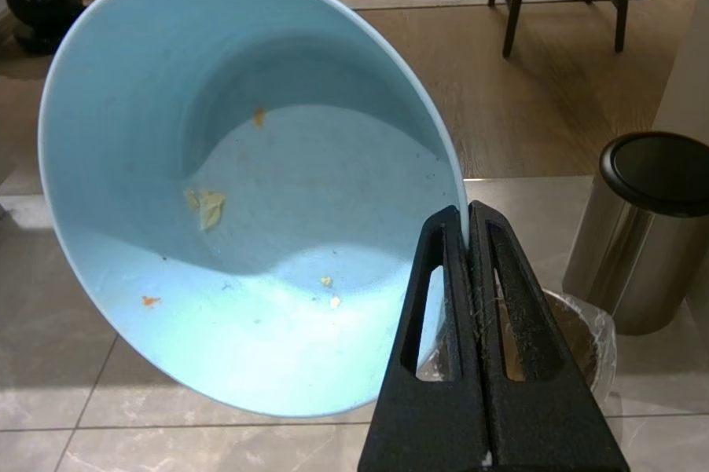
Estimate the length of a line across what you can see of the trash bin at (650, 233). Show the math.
Physical size ≈ 19.9 cm
Endpoints: (588, 202), (702, 259)
Size in the image = √((702 − 588)² + (259 − 202)²) = 127 px
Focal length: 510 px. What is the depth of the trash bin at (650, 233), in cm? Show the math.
Depth = focal length × physical size ÷ size in the image = 510 × 19.9 ÷ 127 = 79.9 cm
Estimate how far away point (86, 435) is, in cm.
84.3
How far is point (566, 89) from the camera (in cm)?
161.2
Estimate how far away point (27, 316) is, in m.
1.015
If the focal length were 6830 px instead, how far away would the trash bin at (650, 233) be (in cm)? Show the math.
Depth = focal length × physical size ÷ size in the image = 6830 × 19.9 ÷ 127 = 1070.2 cm
